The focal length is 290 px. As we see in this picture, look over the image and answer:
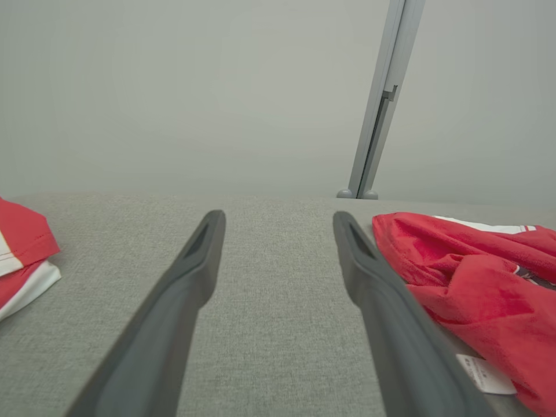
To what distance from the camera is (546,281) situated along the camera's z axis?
246 millimetres

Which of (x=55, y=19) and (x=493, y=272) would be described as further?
(x=55, y=19)

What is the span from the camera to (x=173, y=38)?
0.550 m

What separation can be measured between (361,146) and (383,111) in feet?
0.305

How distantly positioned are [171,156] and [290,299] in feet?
1.782

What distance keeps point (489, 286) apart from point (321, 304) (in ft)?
0.413

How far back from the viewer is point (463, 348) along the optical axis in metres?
0.204

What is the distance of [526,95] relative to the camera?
2.039 ft

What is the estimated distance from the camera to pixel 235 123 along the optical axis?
2.091 ft

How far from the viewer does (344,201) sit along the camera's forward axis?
399 millimetres

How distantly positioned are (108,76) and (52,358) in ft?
1.893

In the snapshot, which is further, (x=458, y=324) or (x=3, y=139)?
(x=3, y=139)

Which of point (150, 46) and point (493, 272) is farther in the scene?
point (150, 46)

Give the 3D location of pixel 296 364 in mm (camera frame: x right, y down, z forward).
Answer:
(12, 105, 193)

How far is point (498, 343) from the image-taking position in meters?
0.178

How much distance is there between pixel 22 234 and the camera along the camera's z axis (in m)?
0.242

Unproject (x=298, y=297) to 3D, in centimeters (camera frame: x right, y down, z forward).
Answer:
(1.7, 7.5, 24.2)

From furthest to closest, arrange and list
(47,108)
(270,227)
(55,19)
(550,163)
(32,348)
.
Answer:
(550,163)
(47,108)
(55,19)
(270,227)
(32,348)

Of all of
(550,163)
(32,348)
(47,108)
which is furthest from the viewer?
(550,163)

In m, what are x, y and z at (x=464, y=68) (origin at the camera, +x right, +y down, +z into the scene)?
(0.409, -0.308, 0.593)

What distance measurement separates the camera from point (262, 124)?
0.642m

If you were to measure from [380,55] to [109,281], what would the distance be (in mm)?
623

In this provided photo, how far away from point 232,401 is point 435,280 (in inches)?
7.06
